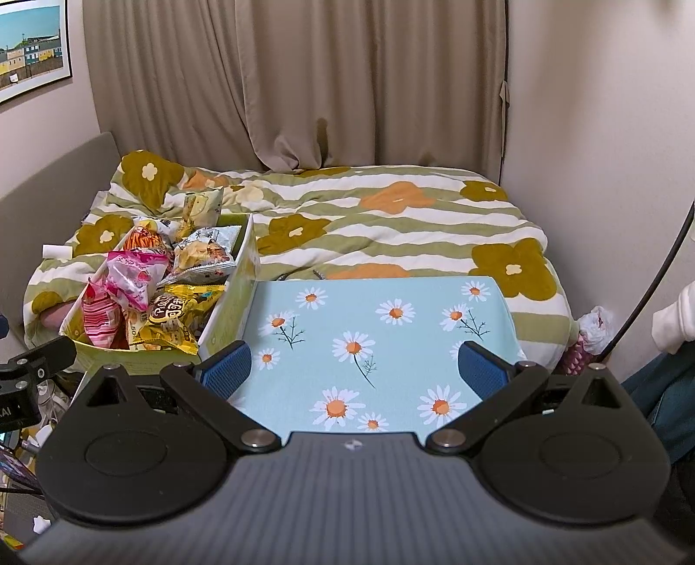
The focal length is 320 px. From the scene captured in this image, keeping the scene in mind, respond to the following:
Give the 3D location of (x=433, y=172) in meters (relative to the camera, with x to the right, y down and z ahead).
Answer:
(0.377, -0.447, 1.394)

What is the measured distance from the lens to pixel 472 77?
1.247 metres

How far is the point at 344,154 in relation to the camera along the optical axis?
1501mm

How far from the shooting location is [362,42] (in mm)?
1183

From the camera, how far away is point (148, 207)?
1.172 meters

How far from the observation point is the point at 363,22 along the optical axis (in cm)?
112.7

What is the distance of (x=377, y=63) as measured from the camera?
128.9 centimetres

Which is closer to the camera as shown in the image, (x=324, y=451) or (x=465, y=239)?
(x=324, y=451)

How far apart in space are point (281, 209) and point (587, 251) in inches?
43.71

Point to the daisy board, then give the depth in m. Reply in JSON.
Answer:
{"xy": [382, 330], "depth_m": 0.479}

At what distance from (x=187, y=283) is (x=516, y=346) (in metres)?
0.442

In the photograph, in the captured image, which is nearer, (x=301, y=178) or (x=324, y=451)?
(x=324, y=451)

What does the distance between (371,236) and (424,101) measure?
0.825m

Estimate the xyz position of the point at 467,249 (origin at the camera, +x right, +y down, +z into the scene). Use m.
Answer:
(0.353, -0.065, 0.933)

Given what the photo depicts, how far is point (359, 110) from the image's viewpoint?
4.533ft

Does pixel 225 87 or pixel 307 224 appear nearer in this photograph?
pixel 307 224

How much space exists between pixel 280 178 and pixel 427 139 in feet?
2.383

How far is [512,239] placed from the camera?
3.057ft
